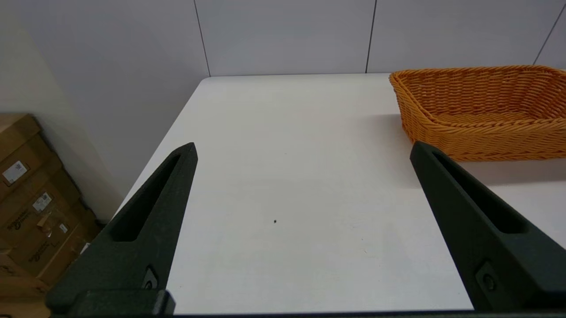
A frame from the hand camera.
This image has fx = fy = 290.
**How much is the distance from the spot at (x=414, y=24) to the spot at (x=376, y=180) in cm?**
The distance is about 42.8 centimeters.

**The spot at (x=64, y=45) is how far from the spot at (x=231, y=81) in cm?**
It's about 38.1 centimeters.

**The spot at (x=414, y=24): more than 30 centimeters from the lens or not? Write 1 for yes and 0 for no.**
1

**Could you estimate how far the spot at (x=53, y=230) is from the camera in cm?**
About 82.5 centimeters from the camera.

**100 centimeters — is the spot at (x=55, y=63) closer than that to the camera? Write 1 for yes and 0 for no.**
1

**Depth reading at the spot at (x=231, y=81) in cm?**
Estimated at 68.4 centimeters.

